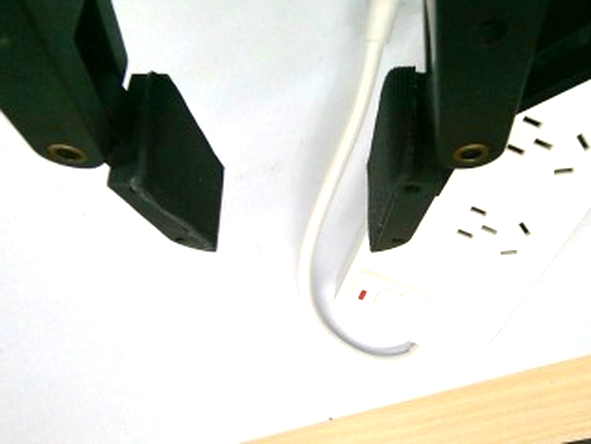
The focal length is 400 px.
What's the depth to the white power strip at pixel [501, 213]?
Roughly 17.7 cm

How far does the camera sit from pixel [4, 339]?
Roughly 32.2 cm

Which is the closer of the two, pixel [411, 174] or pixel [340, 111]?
Pixel [411, 174]

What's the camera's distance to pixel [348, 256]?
Roughly 22.1 cm

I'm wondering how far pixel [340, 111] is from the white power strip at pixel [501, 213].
Roughly 9.0 cm

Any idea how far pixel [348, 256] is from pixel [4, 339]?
Roughly 28.1 cm

